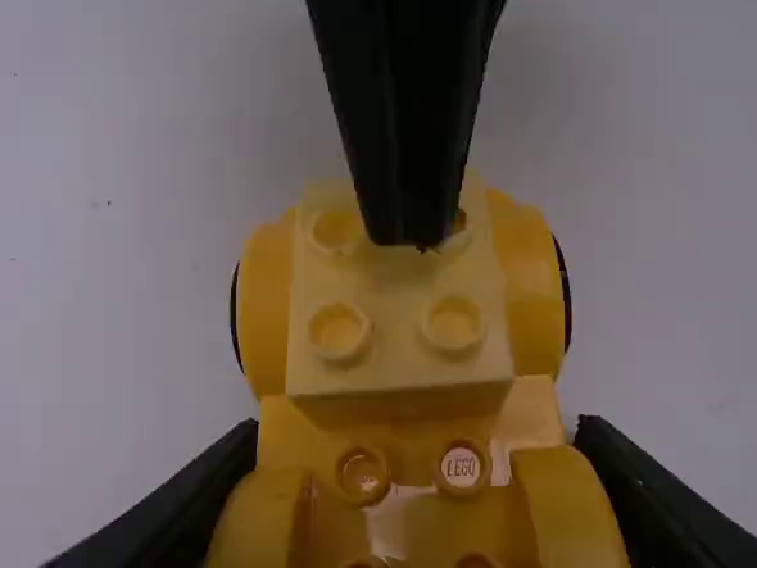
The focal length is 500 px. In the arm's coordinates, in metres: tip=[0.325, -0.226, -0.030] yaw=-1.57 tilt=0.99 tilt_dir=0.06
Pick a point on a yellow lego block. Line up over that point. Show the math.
Yellow lego block: at (394, 323)
Spot straight below the gripper: (424, 446)
Gap right in the image ≈ -0.001 m
Gap up in the image ≈ 0.012 m
Image right, in the arm's axes = (cos(yaw), sin(yaw)) = (cos(-1.57), sin(-1.57)) = (0.001, -1.000)
Image up, in the arm's axes = (-sin(yaw), cos(yaw)) = (1.000, 0.001)
Move = gap right · image right + gap up · image up = -0.001 · (0.001, -1.000) + 0.012 · (1.000, 0.001) = (0.012, 0.001) m
Target = tip + move = (0.325, -0.226) + (0.012, 0.001) = (0.337, -0.225) m
Distance to move = √(0.012² + 0.001²) = 0.012 m
Already lined up (within 0.02 m)? 0.012 < 0.02, so yes
